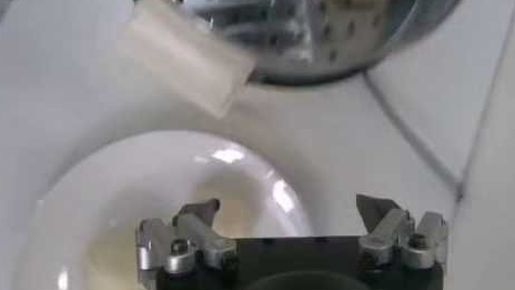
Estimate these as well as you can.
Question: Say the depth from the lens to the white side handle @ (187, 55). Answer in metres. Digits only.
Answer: 0.239

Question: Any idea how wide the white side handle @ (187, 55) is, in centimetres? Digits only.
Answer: 4.3

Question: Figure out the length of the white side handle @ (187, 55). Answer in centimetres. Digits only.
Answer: 8.4

